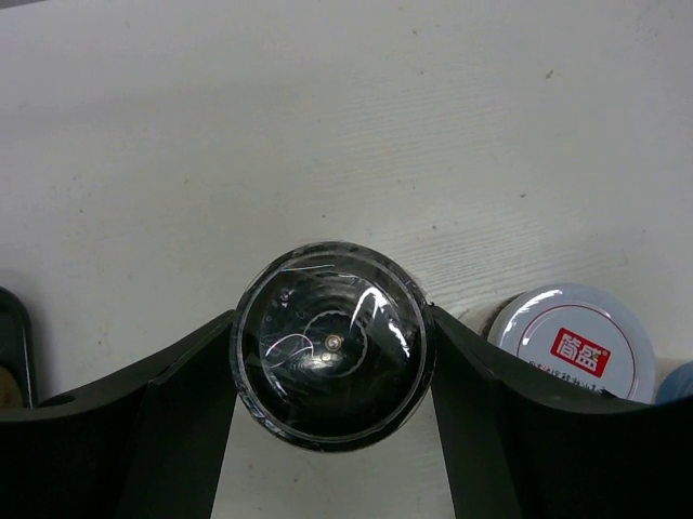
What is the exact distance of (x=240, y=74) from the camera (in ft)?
0.96

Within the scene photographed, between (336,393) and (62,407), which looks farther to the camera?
(336,393)

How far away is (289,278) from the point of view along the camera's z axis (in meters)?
0.13

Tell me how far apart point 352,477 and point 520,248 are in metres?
0.17

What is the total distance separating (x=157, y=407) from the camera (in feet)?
0.27

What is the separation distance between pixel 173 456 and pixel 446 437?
0.07m

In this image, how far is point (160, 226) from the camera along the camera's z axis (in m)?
0.27

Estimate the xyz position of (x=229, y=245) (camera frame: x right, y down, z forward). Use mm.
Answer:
(-75, -11, 268)

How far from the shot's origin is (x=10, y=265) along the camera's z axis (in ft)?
0.88

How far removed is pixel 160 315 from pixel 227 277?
1.85 inches

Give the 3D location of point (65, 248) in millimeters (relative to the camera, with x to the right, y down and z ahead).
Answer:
(-182, -10, 270)

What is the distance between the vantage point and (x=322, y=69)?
29.1 centimetres

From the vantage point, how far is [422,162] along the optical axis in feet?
0.91

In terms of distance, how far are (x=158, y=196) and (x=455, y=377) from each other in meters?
0.24

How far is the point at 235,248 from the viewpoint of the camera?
268mm

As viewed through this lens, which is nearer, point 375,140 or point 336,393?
point 336,393

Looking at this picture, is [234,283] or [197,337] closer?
[197,337]

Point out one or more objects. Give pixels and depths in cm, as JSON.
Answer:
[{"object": "red label", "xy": [574, 341], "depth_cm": 16.0}]
